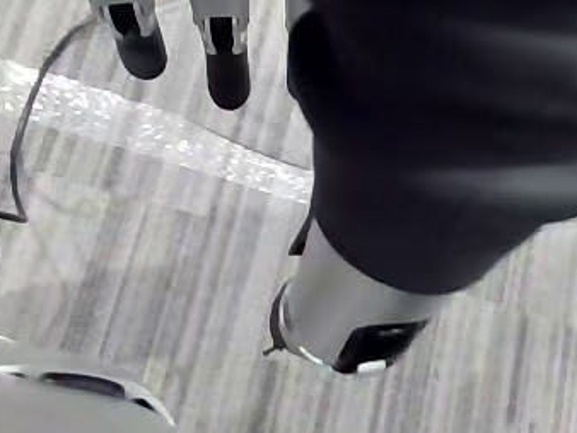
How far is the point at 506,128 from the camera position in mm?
63

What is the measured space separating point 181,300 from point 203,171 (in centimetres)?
14.4

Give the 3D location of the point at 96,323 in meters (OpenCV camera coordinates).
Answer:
(-0.200, 0.110, 0.550)

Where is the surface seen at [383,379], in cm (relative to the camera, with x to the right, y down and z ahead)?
(11.5, 19.7, 65.1)

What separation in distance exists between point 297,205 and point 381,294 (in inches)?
20.44

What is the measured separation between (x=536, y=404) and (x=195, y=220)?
0.521 meters

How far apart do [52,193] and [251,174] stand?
208 mm

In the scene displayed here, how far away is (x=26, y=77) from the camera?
0.509m

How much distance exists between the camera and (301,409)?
0.620 metres

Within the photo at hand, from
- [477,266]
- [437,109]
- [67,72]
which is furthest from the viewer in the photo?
[67,72]

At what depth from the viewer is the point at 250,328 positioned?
599mm

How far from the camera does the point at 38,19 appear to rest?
0.513 meters

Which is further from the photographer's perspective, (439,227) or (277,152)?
(277,152)

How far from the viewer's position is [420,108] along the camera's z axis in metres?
0.061

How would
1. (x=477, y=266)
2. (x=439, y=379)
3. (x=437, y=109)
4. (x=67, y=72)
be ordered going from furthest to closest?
1. (x=439, y=379)
2. (x=67, y=72)
3. (x=477, y=266)
4. (x=437, y=109)

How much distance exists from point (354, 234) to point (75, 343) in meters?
0.529

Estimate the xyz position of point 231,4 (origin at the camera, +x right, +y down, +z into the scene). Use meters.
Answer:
(-0.017, -0.063, 0.148)

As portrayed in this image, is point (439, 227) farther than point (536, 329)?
No

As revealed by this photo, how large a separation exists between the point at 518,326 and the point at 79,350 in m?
0.548

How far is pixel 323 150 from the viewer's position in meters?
0.076

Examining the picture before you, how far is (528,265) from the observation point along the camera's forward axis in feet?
2.346

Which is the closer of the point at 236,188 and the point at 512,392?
the point at 236,188

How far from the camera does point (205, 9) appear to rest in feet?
0.496
